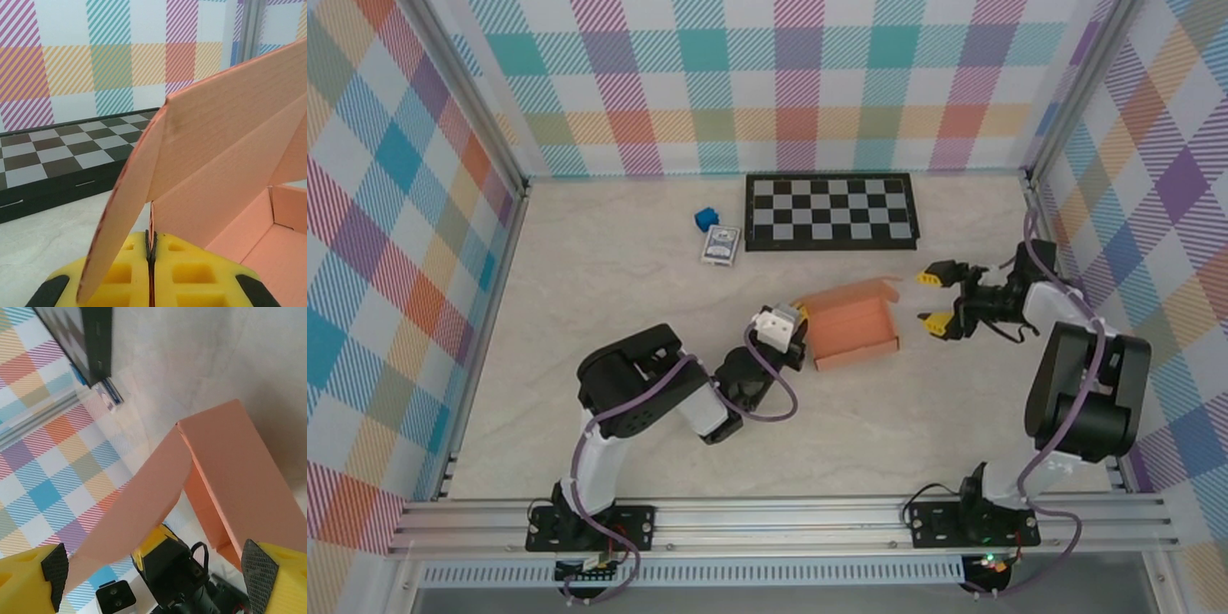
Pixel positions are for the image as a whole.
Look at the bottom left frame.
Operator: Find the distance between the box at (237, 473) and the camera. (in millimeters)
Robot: 146 millimeters.
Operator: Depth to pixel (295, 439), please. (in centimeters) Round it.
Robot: 17 centimeters.
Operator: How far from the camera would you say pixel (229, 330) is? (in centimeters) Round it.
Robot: 16 centimeters.
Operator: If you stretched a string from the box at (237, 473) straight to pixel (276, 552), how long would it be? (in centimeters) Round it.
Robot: 7 centimeters.
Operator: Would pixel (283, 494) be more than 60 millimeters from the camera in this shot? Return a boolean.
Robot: True
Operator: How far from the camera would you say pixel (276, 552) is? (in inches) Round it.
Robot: 3 inches.
